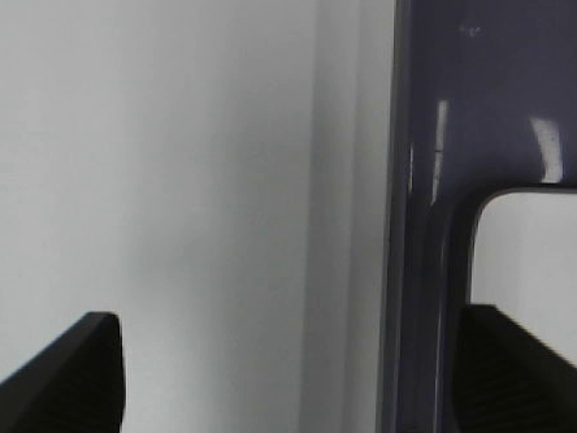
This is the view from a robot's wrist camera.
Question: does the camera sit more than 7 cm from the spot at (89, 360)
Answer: yes

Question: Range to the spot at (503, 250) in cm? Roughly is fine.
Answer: ~29 cm

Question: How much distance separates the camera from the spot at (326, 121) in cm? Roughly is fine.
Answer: ~28 cm

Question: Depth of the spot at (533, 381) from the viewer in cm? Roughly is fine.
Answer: ~9 cm

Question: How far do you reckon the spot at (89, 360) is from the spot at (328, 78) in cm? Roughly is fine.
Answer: ~20 cm

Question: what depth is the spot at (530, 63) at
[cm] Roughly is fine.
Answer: ~28 cm

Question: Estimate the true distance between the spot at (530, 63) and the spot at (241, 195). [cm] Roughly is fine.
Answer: ~14 cm

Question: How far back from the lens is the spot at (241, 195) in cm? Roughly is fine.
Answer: ~27 cm

